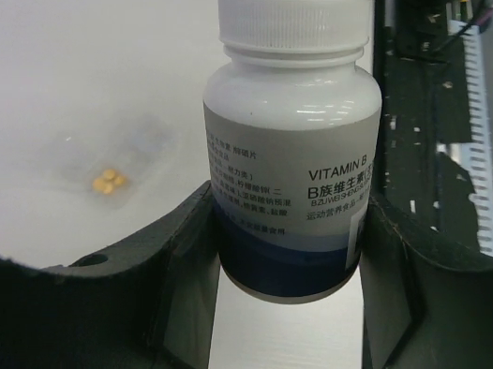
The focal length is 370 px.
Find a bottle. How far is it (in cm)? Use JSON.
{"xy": [291, 144], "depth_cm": 8.6}
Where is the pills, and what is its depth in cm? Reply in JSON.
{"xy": [108, 181], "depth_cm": 33.6}
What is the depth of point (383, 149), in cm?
40.2
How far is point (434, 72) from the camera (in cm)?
44.2
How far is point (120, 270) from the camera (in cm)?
6.3
